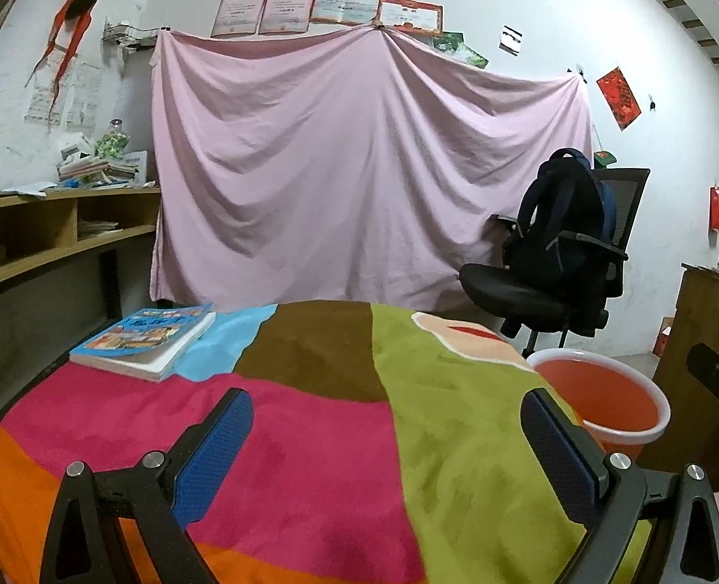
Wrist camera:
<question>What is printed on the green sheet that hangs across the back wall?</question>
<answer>The hanging sheet is pink and appears plain.</answer>
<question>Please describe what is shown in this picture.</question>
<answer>The picture shows a room in which a multicoloured cloth with a book on it lies before two gripper fingers, with a pink sheet hung on the wall, a wooden shelf to the left, and an office chair holding a backpack and a reddish bucket to the right.</answer>
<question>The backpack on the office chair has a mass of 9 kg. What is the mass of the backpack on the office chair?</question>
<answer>The backpack has a mass of 9 kg.</answer>
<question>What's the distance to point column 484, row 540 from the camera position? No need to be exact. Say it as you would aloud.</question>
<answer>Thirteen centimetres</answer>
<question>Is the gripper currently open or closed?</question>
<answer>The gripper is open.</answer>
